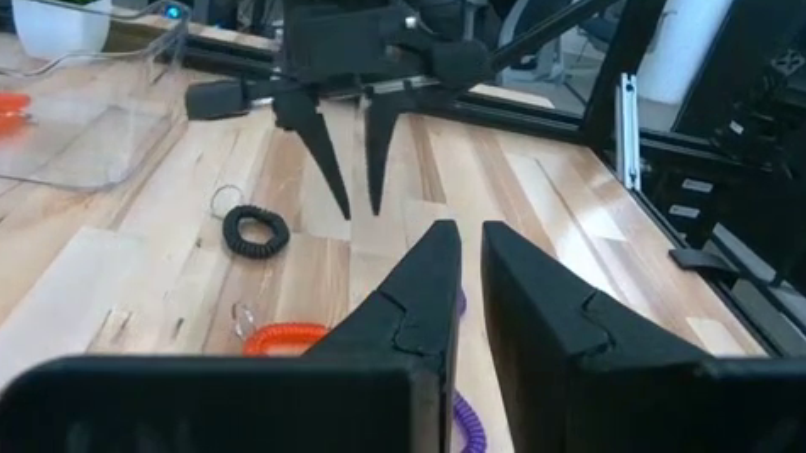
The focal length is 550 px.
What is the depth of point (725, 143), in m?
0.777
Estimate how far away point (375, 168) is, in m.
0.350
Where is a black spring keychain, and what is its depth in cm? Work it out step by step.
Location: (243, 248)
Endpoints: (223, 231), (289, 231)
Span in the image = 289 - 223 = 66 px
True span: about 4.4 cm
Distance = focal length * true span / span in the image = 550 * 4.4 / 66 = 36.7 cm
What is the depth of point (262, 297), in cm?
33.5
